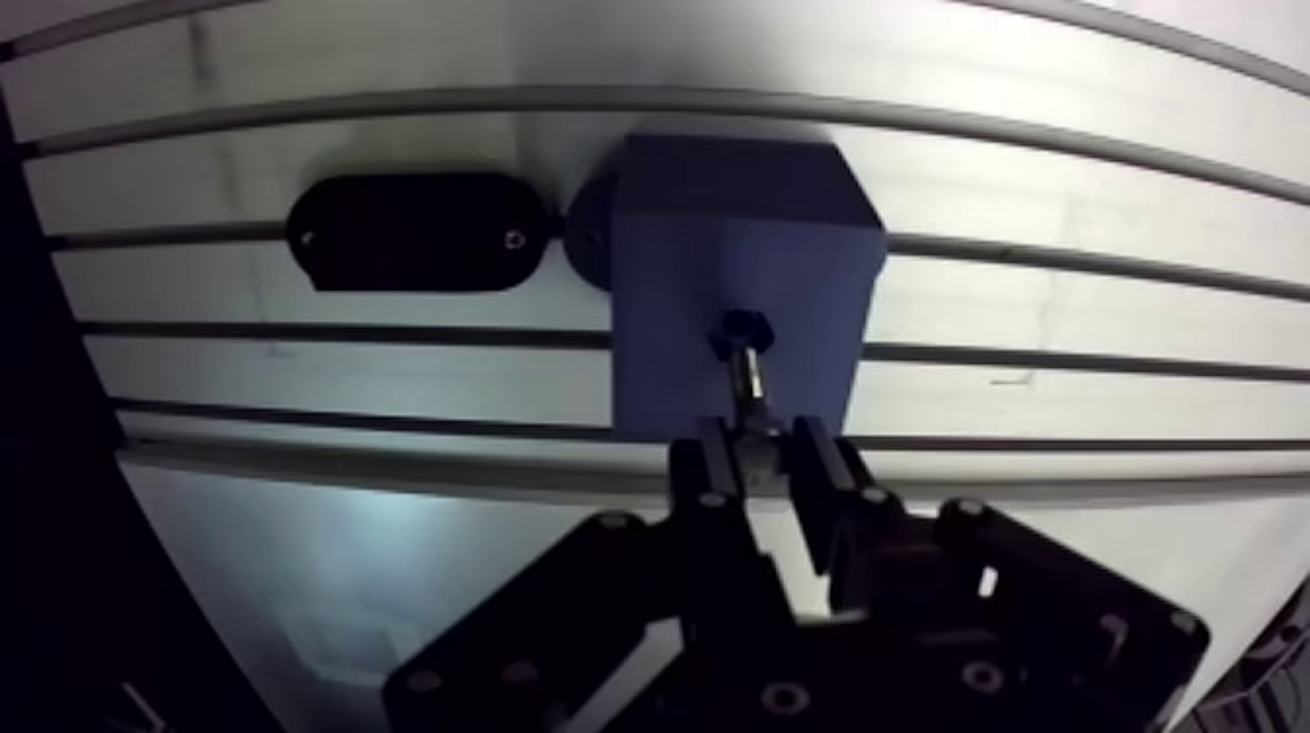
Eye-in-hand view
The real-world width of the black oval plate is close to 43 mm.
